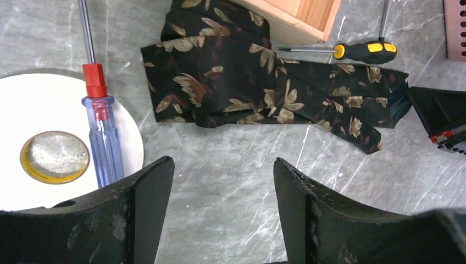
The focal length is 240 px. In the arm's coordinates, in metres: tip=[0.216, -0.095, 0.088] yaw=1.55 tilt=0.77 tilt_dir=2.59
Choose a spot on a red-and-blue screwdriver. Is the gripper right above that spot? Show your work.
Red-and-blue screwdriver: pixel (105, 143)
Spot straight below the gripper: (187, 133)
Error right in the image ≈ -0.067 m
Error up in the image ≈ 0.006 m (measured parallel to the ground, though from here the point appears below the landing spot)
Image right, in the arm's axes = (cos(yaw), sin(yaw)) = (cos(1.55), sin(1.55)) = (0.021, 1.000)
Image up, in the arm's axes = (-sin(yaw), cos(yaw)) = (-1.000, 0.021)
Move = error right · image right + error up · image up = -0.067 · (0.021, 1.000) + 0.006 · (-1.000, 0.021) = (-0.007, -0.067) m
New position = tip + move = (0.216, -0.095) + (-0.007, -0.067) = (0.209, -0.162) m
Distance to move = √((-0.007)² + (-0.067)²) = 0.067 m
Lined up (within 0.02 m)? 0.067 ≥ 0.02, so no
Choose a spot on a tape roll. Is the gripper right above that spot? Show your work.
Tape roll: pixel (22, 110)
Spot straight below the gripper: (187, 133)
Error right in the image ≈ -0.115 m
Error up in the image ≈ 0.030 m
Image right, in the arm's axes = (cos(yaw), sin(yaw)) = (cos(1.55), sin(1.55)) = (0.021, 1.000)
Image up, in the arm's axes = (-sin(yaw), cos(yaw)) = (-1.000, 0.021)
Move = error right · image right + error up · image up = -0.115 · (0.021, 1.000) + 0.030 · (-1.000, 0.021) = (-0.032, -0.114) m
New position = tip + move = (0.216, -0.095) + (-0.032, -0.114) = (0.184, -0.209) m
Distance to move = √((-0.032)² + (-0.114)²) = 0.118 m
Lined up (within 0.02 m)? 0.118 ≥ 0.02, so no
